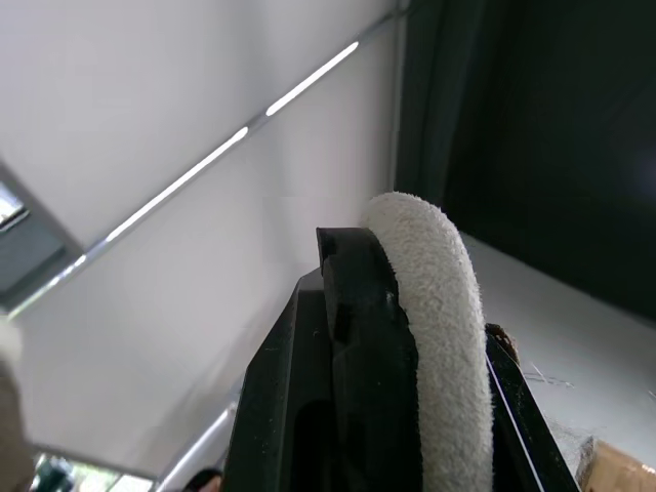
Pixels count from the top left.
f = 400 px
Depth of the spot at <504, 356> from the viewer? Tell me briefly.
Roughly 69 mm.
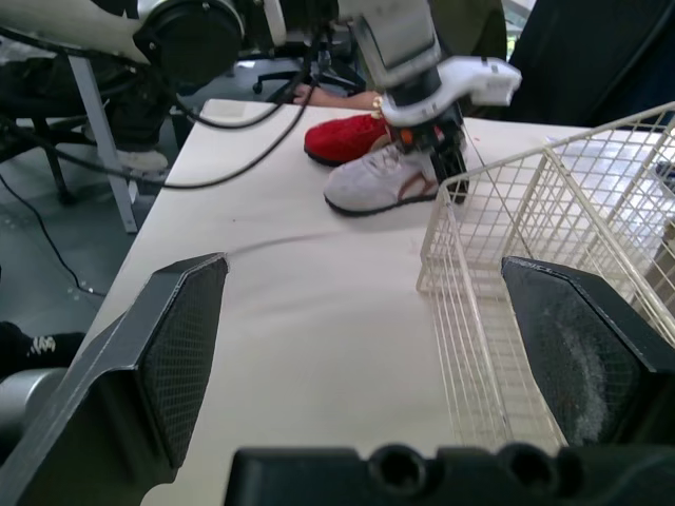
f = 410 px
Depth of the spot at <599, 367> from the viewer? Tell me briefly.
Roughly 66 mm.
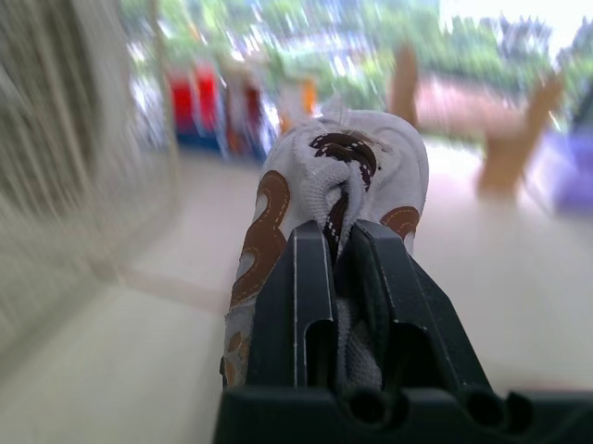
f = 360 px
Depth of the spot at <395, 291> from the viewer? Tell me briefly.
Roughly 66 mm.
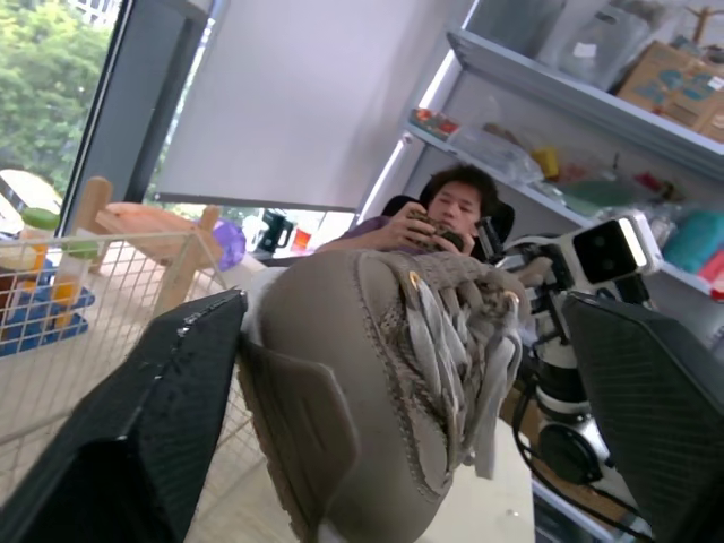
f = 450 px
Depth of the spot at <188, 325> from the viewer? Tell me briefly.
Roughly 73 mm.
